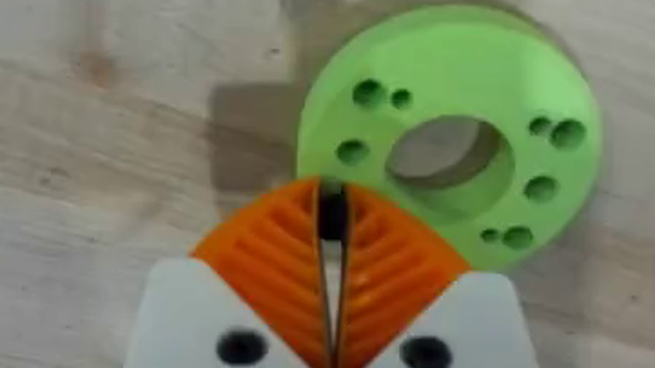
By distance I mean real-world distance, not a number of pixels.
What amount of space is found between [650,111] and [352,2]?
0.102 m

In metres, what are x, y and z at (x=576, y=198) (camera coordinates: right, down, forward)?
(0.077, 0.004, 0.207)

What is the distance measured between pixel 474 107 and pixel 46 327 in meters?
0.183

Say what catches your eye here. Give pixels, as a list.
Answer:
- green ring [452,133]

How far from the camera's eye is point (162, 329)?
0.143 meters

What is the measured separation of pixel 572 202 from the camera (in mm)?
207

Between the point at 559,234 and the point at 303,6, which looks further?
the point at 559,234

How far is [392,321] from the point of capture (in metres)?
0.153

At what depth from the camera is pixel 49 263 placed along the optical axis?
0.241 meters

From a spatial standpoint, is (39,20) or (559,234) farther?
(559,234)

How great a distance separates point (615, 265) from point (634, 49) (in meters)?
0.084

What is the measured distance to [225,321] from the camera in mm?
143

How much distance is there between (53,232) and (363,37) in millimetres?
130

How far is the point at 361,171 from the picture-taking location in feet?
0.689

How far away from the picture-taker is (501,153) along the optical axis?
0.679ft

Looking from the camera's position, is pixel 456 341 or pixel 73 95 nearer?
pixel 456 341

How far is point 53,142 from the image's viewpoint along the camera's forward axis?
21.5cm

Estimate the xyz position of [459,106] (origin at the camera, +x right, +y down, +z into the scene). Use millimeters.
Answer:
(38, -22, 189)
